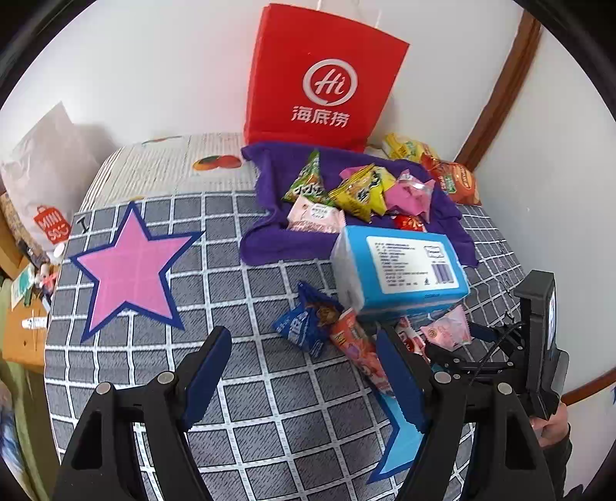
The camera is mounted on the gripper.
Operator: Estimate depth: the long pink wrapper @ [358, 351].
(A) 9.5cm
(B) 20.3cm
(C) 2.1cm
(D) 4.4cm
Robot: (B)
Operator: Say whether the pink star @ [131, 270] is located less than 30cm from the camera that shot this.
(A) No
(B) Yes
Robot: (B)
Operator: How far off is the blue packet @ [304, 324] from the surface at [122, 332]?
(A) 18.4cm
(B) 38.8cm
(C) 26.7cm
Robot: (A)
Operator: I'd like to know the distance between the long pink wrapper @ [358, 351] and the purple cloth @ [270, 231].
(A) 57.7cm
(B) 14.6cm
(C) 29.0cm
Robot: (B)
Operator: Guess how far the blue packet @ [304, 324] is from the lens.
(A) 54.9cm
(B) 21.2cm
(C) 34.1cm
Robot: (B)
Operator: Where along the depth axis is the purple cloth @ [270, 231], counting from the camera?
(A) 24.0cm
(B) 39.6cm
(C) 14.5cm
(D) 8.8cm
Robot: (A)
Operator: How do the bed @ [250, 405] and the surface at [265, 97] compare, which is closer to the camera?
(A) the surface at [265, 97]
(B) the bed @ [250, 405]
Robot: (B)
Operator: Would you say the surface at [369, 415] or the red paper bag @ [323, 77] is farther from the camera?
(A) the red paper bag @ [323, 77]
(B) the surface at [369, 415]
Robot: (A)
